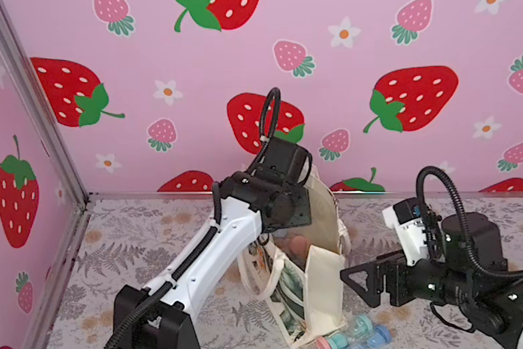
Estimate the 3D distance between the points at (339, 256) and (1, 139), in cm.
72.8
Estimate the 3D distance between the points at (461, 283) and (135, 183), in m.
0.897
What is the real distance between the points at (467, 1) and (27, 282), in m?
1.048
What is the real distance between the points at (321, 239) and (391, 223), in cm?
29.5
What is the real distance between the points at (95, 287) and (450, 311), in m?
0.765
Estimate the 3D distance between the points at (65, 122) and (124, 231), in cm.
27.7
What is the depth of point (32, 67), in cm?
99.3
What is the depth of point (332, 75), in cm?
102.1
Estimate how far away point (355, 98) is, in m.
1.070
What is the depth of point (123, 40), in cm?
95.8
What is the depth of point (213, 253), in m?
0.600
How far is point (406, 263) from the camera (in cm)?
68.6
